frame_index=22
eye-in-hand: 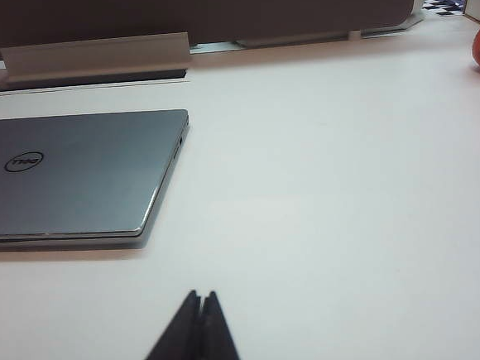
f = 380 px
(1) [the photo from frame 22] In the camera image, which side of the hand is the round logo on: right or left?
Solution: left
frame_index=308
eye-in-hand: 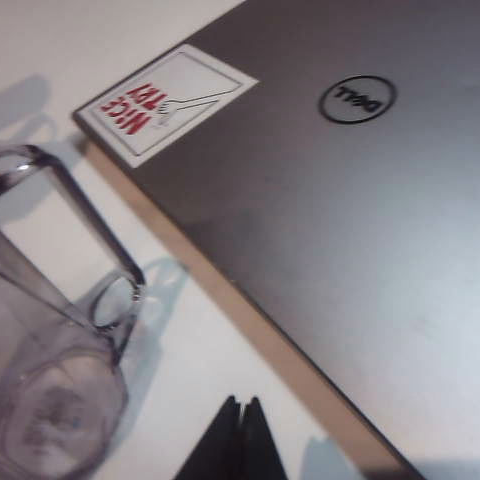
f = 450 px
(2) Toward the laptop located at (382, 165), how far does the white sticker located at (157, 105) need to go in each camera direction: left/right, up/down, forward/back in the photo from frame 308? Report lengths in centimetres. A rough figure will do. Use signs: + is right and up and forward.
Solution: 12, -5, -8
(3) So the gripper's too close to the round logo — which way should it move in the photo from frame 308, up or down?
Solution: down
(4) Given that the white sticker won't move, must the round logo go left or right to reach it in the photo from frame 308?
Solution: left
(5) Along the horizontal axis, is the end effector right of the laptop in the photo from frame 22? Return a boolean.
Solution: True
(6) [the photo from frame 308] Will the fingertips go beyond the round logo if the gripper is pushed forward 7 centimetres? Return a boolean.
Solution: False
